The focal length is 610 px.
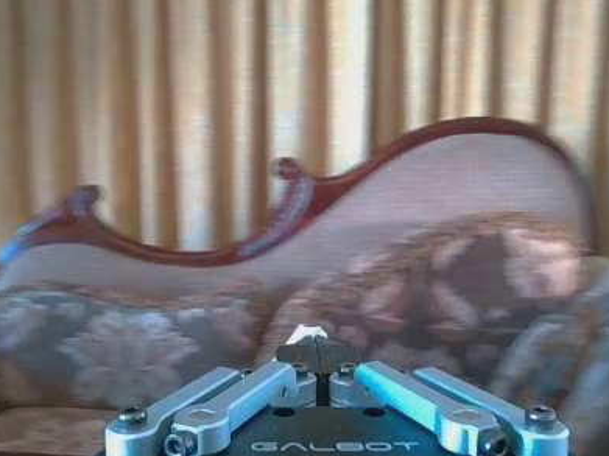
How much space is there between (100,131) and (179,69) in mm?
371

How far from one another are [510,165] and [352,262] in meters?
0.484

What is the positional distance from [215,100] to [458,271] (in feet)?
3.777

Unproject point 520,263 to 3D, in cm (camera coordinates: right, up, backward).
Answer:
(47.6, -7.8, -135.9)

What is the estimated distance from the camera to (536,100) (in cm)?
213.7

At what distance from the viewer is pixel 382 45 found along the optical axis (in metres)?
2.093

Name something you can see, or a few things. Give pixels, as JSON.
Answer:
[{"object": "small white paper scrap", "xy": [304, 333]}]

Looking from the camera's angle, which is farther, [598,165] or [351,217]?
[598,165]

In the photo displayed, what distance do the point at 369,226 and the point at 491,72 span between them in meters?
0.902

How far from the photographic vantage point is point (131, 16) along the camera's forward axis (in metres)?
2.112

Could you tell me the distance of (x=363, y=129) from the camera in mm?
2087

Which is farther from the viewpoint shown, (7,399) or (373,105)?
(373,105)

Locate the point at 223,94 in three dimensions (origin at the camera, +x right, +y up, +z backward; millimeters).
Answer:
(-287, 476, -2144)

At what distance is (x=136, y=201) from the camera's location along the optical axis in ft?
7.326

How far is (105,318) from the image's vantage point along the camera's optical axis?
4.817 feet

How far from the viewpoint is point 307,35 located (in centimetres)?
208.4

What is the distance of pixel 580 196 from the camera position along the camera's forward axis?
5.249 feet

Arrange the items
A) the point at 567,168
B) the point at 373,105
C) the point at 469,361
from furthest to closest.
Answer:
the point at 373,105, the point at 567,168, the point at 469,361
